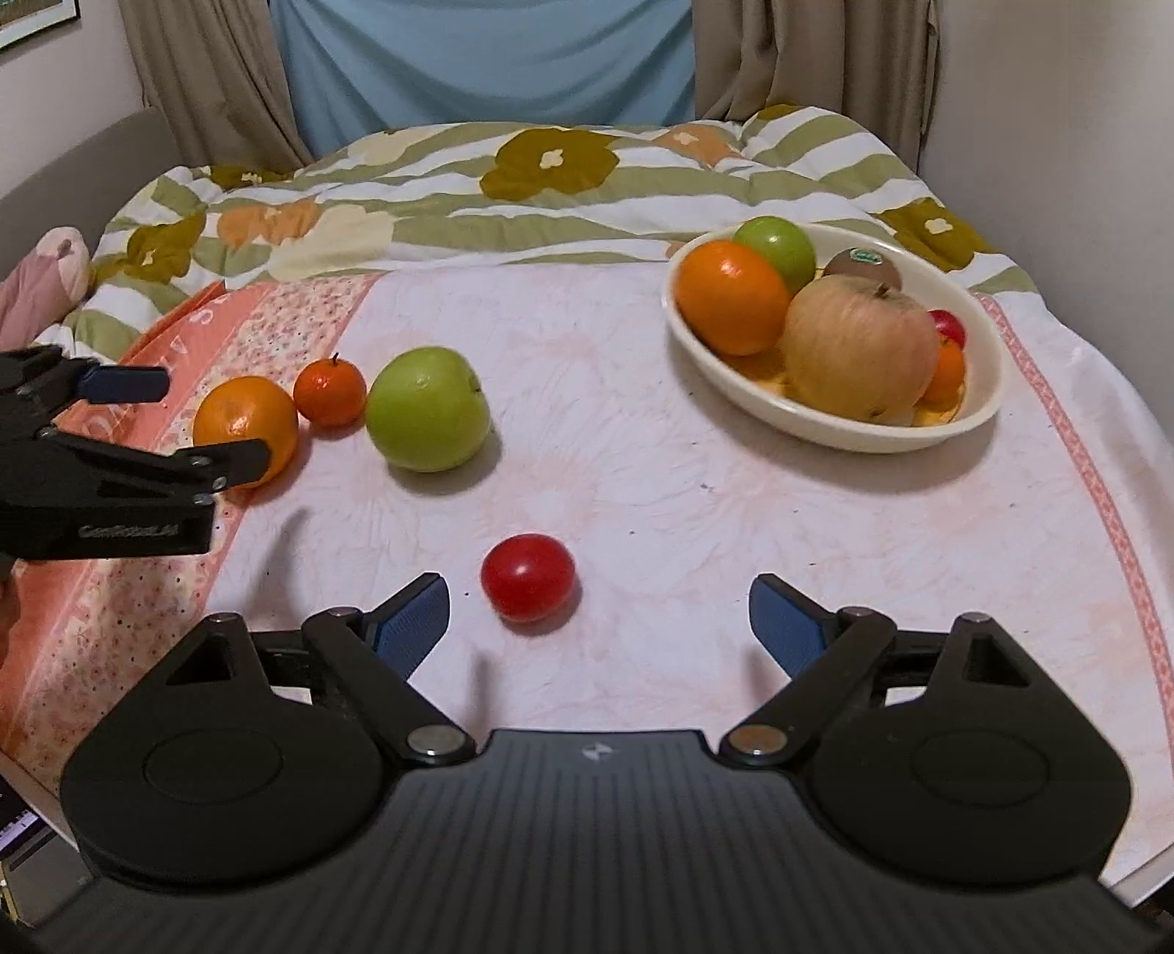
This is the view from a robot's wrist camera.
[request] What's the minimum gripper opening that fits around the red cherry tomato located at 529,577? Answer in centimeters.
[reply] Around 3.4 cm, I'd say.
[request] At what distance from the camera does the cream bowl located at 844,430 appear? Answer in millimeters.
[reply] I'd say 204 mm.
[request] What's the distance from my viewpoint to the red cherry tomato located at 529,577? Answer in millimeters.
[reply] The depth is 182 mm.
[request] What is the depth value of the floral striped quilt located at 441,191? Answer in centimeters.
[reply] Depth: 88.6 cm.
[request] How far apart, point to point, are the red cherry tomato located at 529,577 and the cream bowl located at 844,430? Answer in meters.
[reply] It comes to 0.134 m.
